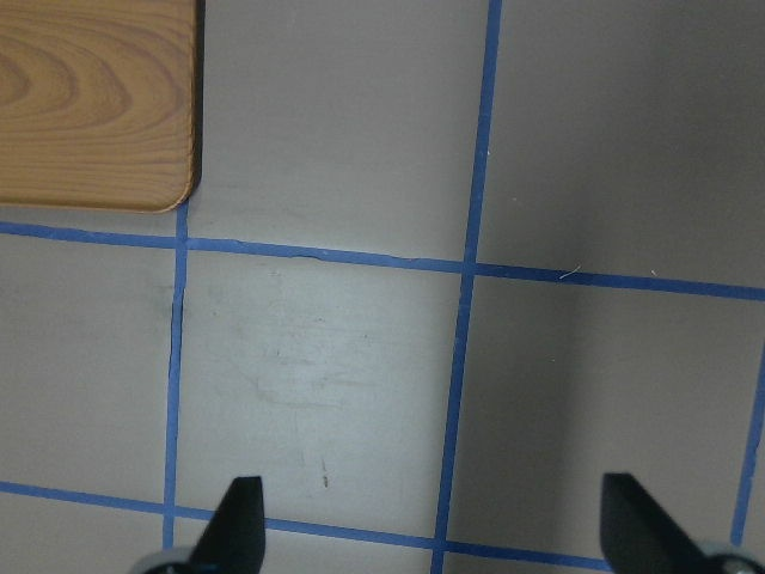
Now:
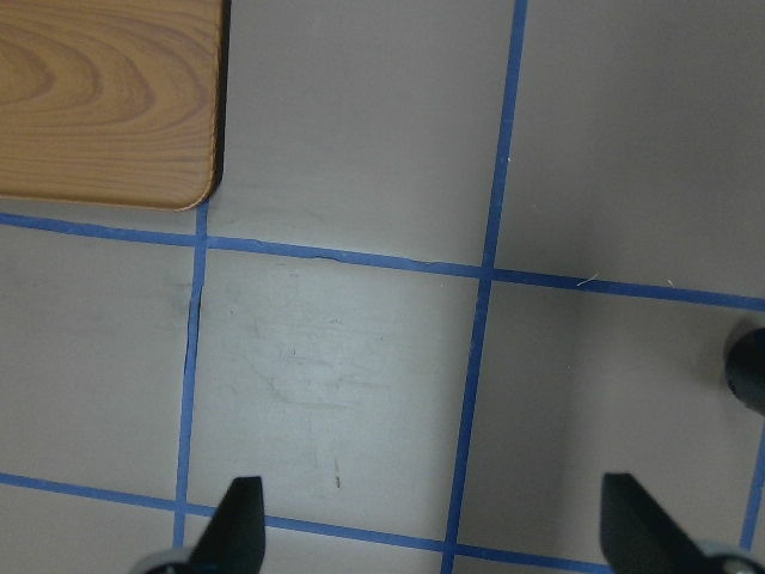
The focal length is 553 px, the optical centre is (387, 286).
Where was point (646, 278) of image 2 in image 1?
[629, 269]
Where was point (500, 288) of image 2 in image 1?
[482, 283]
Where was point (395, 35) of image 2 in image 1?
[370, 30]
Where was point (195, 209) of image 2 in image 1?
[175, 211]
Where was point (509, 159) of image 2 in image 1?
[489, 153]
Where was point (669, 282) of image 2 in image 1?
[653, 273]
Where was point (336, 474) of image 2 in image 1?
[323, 473]
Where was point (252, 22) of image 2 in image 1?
[227, 21]
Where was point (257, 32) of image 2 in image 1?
[232, 31]
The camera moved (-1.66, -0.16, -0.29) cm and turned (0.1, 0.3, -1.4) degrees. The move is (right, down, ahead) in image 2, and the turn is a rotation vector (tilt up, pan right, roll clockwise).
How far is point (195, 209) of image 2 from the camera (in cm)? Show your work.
In image 1: (175, 211)
Lens distortion: small
Corrected for the turn = (175, 211) rotated by (-0.1, -0.3, 1.4) degrees = (174, 207)
Shift in x = 174 - 195 = -21 px
Pixels from centre = 174 - 387 = -213 px
Depth = (focal length * move right - pixels from centre * move ahead) / shift = (553 * (-1.66) - (-213) * (-0.29)) / (-21) = (-917.98 - 61.77) / (-21) = -979.75 / (-21) = 46.7 cm
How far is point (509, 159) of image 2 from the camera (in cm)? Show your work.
In image 1: (489, 153)
Lens distortion: small
Corrected for the turn = (489, 153) rotated by (-0.1, -0.3, 1.4) degrees = (489, 157)
Shift in x = 489 - 509 = -20 px
Pixels from centre = 489 - 387 = 102 px
Depth = (focal length * move right - pixels from centre * move ahead) / shift = (553 * (-1.66) - 102 * (-0.29)) / (-20) = (-917.98 - (-29.58)) / (-20) = -888.4 / (-20) = 44.4 cm
